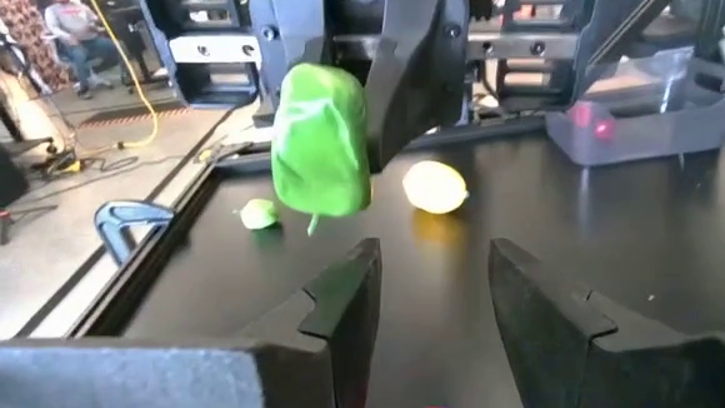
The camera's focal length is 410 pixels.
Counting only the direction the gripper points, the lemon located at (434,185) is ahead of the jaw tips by 297mm.
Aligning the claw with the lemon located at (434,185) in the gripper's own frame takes 21mm to the right and 84mm down.
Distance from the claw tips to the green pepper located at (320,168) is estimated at 40mm.
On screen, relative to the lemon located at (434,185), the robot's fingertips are lower.
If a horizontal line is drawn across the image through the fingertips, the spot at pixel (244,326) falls below it.
